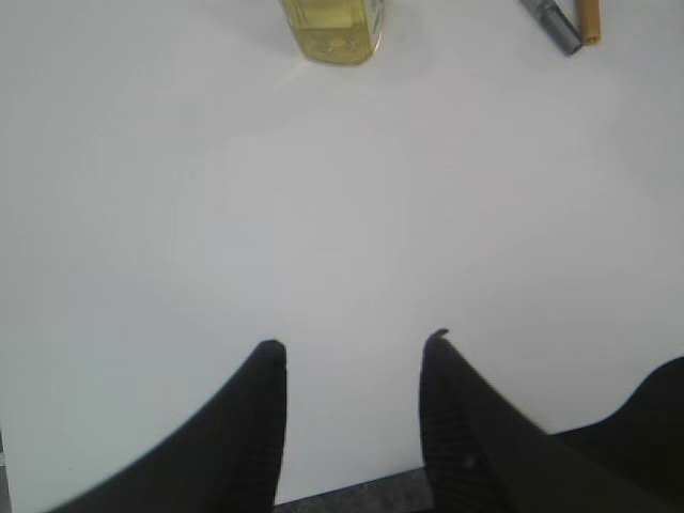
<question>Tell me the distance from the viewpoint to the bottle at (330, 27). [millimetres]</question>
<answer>approx. 353 millimetres</answer>
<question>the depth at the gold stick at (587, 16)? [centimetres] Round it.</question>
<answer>approx. 36 centimetres</answer>
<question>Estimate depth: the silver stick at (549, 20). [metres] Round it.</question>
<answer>approx. 0.37 metres</answer>
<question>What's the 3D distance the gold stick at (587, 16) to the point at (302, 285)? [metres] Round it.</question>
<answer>approx. 0.27 metres</answer>
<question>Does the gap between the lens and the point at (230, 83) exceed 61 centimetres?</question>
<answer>no</answer>
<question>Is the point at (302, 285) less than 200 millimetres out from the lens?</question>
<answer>no</answer>
